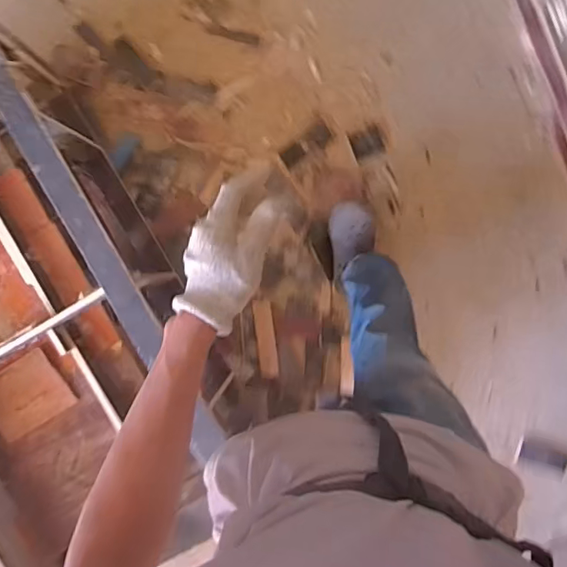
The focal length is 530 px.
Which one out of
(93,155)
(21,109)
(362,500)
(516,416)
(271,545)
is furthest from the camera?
(516,416)

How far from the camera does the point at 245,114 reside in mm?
1546

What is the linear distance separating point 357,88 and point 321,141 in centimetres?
17.9

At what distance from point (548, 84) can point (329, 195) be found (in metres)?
0.657

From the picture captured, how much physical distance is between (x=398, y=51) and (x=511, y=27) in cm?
30.3

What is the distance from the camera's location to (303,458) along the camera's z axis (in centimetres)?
52.1

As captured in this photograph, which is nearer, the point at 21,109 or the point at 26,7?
the point at 21,109

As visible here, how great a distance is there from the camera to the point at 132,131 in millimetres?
1523

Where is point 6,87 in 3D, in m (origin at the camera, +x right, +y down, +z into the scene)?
(-0.552, -0.389, 1.055)

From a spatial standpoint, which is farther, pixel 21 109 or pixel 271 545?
pixel 21 109

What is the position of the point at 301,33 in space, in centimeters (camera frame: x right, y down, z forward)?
(4.9, -70.6, 154.0)

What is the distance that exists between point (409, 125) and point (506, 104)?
0.893 feet

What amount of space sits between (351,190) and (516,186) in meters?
0.477

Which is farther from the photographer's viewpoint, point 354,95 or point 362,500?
point 354,95

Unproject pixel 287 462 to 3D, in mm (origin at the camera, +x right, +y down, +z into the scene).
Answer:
(4, 180, 521)

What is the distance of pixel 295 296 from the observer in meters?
1.554

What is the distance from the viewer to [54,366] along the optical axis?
1216mm

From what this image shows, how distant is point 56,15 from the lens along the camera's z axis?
1516mm

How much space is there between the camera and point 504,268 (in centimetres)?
160.2

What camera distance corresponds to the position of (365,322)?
101.2 cm

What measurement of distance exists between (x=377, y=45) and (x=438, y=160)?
0.370 m

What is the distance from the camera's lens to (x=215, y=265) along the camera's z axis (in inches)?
19.67

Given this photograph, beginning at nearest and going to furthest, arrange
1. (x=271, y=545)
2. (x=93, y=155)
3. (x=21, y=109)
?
(x=271, y=545)
(x=21, y=109)
(x=93, y=155)
